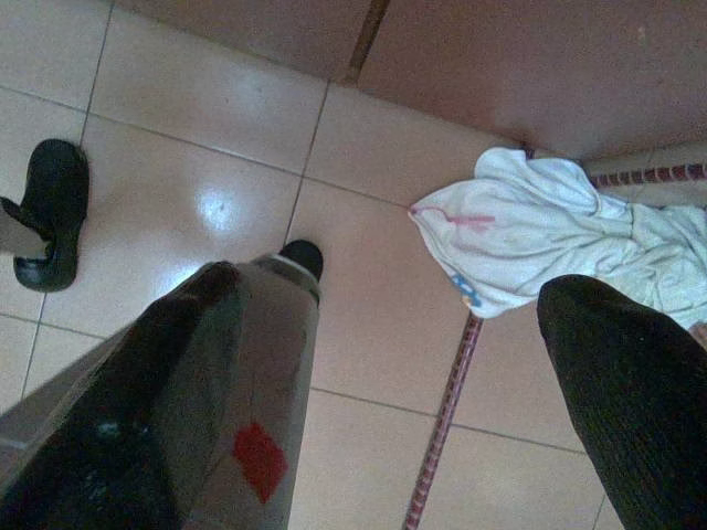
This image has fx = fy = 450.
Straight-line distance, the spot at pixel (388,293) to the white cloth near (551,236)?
244 mm
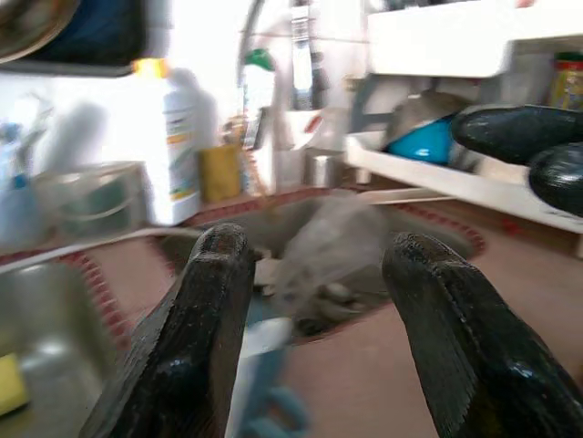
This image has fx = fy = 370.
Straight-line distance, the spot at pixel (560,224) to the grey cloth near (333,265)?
327 mm
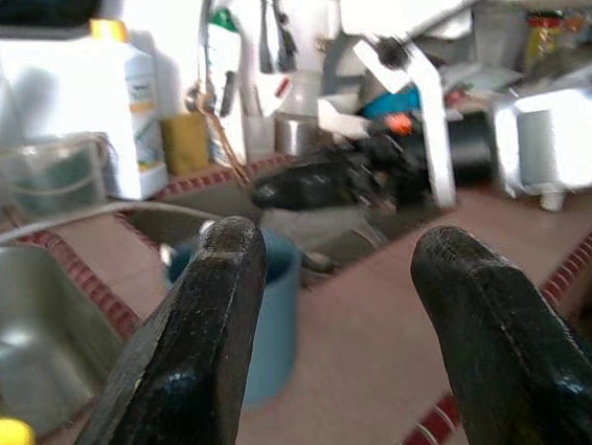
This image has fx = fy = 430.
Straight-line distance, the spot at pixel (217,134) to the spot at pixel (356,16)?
306 mm
